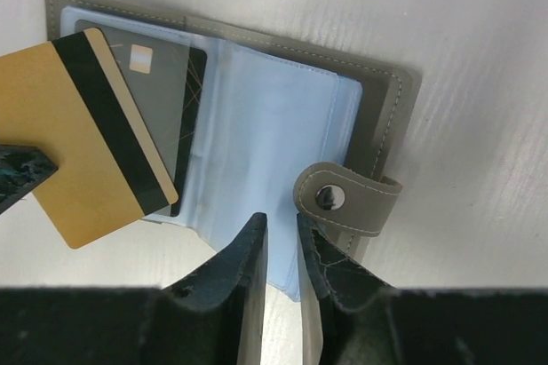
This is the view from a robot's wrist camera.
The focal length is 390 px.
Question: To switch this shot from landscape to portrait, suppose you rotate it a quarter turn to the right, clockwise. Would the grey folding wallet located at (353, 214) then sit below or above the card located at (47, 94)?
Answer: below

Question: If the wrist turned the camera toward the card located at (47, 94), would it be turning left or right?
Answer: left

